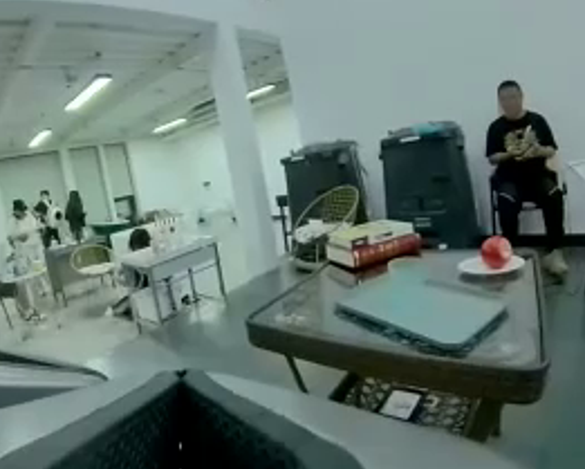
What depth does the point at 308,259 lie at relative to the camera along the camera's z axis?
293.3cm

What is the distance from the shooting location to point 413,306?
765 mm

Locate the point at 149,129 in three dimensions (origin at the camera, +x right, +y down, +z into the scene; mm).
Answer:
(-2138, -1637, 4712)

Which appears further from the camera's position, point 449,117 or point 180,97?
point 180,97

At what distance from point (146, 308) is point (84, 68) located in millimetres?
2774

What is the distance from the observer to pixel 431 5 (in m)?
2.536

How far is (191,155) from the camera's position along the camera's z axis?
17.059 feet

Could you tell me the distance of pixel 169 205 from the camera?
5093mm

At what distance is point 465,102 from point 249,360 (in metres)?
2.497

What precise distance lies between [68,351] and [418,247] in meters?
2.722

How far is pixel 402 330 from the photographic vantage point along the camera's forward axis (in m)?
0.680

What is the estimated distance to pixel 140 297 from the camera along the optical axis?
7.711ft

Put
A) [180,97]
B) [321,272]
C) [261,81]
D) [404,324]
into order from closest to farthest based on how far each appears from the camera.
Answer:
[404,324], [321,272], [180,97], [261,81]

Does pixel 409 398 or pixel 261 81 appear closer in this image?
pixel 409 398

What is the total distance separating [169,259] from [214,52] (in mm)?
1896

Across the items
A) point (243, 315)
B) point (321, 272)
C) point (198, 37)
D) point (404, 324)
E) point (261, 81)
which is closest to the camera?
point (404, 324)

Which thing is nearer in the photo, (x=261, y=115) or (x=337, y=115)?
(x=337, y=115)

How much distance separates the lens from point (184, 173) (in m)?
5.221

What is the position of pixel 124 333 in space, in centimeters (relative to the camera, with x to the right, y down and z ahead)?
(-140.8, 89.6, 264.8)

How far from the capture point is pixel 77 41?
2416 mm

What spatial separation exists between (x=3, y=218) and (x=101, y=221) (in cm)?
175.0

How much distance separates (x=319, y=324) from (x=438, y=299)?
0.901ft

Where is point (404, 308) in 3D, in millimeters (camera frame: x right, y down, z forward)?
(246, 159, 760)
